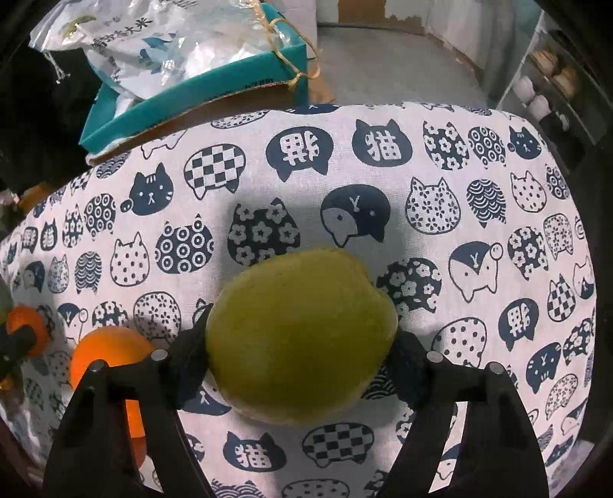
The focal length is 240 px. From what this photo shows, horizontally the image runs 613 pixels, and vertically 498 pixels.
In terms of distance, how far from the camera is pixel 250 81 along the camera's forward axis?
24.0 centimetres

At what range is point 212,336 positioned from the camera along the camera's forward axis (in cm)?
8.1

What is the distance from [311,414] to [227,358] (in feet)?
0.125

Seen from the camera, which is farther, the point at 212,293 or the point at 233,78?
the point at 233,78

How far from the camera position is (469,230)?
121mm

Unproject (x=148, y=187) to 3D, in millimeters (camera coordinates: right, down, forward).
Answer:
(-102, -41, 136)

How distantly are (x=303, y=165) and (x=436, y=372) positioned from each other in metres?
0.120

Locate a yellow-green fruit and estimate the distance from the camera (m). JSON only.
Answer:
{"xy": [301, 333], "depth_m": 0.069}

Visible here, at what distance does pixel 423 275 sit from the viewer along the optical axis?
121 mm

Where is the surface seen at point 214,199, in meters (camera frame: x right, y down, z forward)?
(-0.048, -0.029, 0.132)

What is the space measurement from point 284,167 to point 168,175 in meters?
0.077

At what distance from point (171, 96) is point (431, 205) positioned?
0.302m

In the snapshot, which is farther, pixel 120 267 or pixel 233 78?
pixel 233 78

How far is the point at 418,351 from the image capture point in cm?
7.7

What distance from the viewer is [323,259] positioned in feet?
0.268

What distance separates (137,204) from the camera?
0.137 m

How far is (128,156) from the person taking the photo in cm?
13.8
